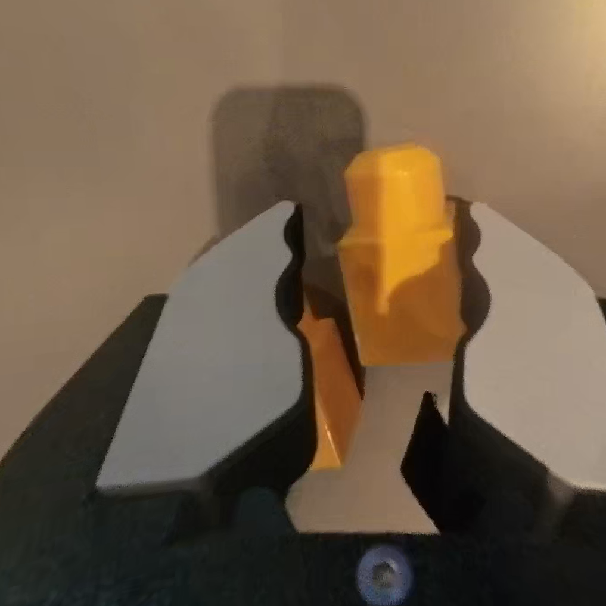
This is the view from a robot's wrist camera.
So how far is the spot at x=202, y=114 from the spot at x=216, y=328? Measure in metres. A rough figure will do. Best guess: 0.09 m.
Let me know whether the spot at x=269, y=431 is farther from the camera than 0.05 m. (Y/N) Y
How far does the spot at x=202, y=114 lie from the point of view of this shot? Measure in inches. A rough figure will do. Roughly 6 in.
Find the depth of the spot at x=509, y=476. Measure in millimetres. Roughly 68 mm from the viewpoint.
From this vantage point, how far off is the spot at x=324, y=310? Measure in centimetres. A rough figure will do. 17 cm or so.
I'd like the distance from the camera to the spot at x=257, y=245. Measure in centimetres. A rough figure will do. Depth: 11 cm.
